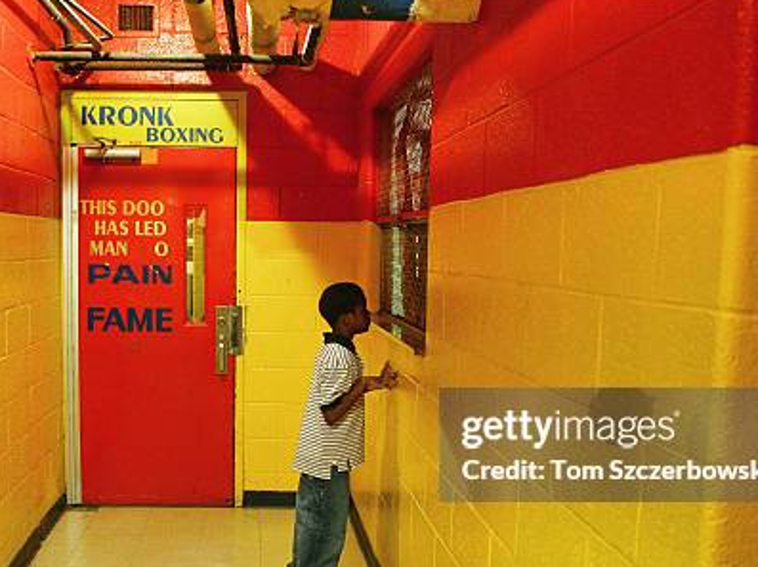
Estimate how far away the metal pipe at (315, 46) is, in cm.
343.0
